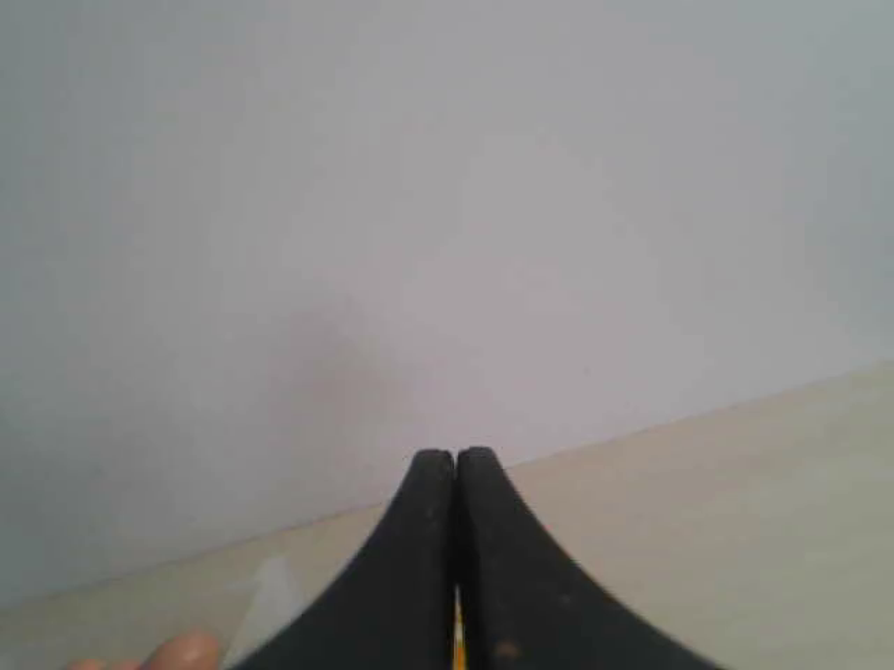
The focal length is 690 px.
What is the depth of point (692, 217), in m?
0.660
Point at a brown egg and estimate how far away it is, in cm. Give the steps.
Pixel: (193, 649)
Edges: (155, 651), (218, 651)
Apparent span = 218 − 155 = 63 px
Physical span ≈ 4.5 cm
Depth = focal length × physical span / apparent span = 690 × 4.5 / 63 = 49.3 cm
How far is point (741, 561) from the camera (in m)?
0.479
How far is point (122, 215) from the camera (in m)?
0.664
